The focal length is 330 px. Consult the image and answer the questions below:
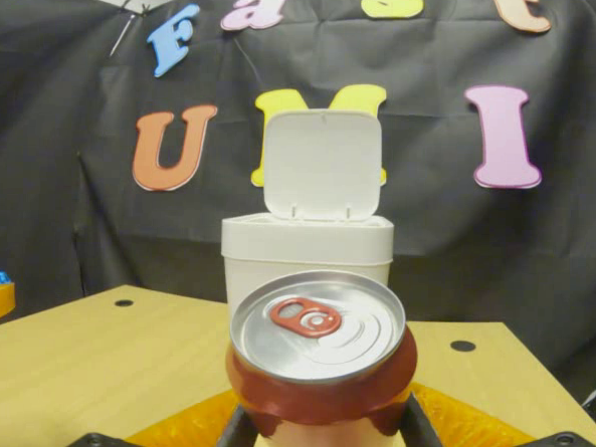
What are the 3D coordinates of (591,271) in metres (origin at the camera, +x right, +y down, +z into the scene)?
(0.701, 0.118, 0.521)

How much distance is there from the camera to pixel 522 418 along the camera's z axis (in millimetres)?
271

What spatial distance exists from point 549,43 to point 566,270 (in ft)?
2.27

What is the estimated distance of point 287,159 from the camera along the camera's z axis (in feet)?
1.67

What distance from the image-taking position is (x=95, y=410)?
12.11 inches

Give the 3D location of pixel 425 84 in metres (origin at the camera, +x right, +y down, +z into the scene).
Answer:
(0.303, -0.398, 0.683)

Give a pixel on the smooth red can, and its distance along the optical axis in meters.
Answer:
(322, 385), 0.082 meters

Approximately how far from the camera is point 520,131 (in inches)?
22.48

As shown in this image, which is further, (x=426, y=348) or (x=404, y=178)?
(x=404, y=178)

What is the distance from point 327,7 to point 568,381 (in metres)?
1.44

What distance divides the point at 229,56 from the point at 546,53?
3.024 feet

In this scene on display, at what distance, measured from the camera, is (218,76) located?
0.88 meters

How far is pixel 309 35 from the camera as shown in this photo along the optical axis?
792 millimetres

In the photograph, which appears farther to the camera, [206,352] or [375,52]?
[375,52]

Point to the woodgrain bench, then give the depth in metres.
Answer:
(87,366), 0.425 metres

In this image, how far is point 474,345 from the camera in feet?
1.73

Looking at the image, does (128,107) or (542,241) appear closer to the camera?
(542,241)

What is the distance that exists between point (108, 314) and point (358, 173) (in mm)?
697

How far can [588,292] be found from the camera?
524 mm
